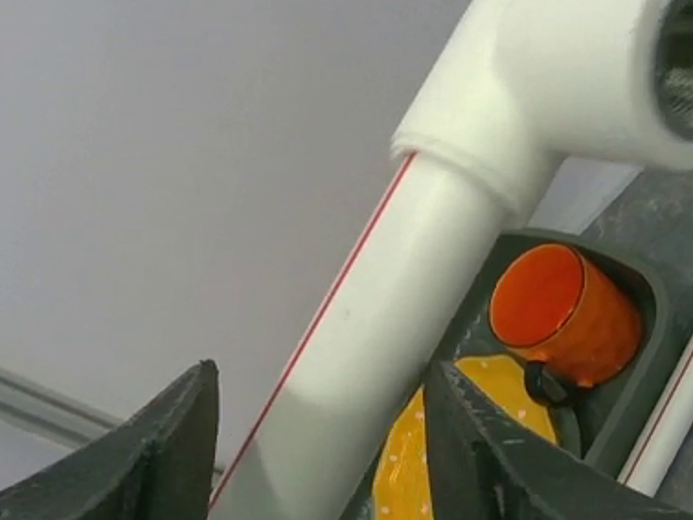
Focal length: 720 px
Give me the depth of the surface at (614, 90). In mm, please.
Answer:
118 mm from the camera.
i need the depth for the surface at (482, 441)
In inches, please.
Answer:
Looks like 4 in.
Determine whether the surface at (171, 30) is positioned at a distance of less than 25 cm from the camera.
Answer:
no
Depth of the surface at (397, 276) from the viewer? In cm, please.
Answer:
Estimated at 14 cm.
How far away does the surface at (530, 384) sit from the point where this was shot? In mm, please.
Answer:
I'd estimate 521 mm.
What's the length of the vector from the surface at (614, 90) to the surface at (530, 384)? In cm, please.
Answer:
About 43 cm.
